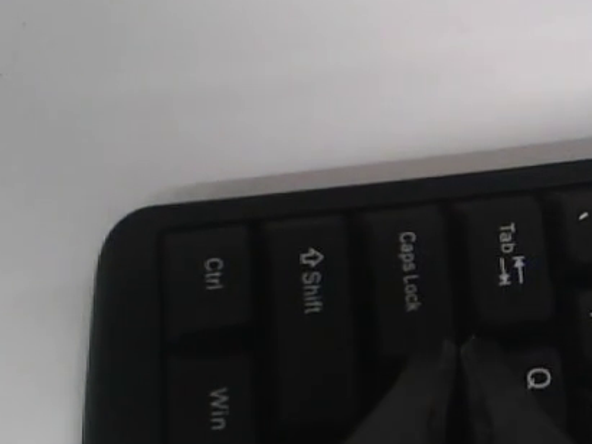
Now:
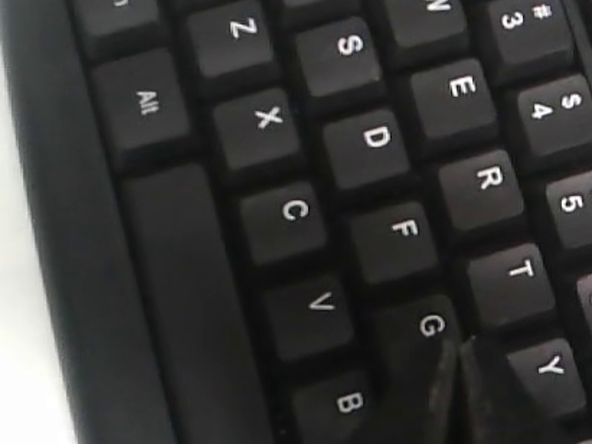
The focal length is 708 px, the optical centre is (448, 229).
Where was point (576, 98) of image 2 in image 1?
out of view
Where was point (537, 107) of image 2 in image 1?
out of view
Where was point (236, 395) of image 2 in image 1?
out of view
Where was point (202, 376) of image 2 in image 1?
out of view
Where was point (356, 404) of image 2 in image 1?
out of view
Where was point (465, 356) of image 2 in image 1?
on the gripper
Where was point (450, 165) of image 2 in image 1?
out of view
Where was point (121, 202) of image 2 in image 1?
out of view
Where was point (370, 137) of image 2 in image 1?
out of view
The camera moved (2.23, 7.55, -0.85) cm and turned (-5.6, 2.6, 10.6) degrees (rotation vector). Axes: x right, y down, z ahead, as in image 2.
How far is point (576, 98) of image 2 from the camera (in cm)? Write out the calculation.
Match in image 1: out of view, so can't triangulate
Depth ≈ 13.9 cm
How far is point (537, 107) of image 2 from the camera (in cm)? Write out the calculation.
Match in image 1: out of view, so can't triangulate
Depth ≈ 13.9 cm
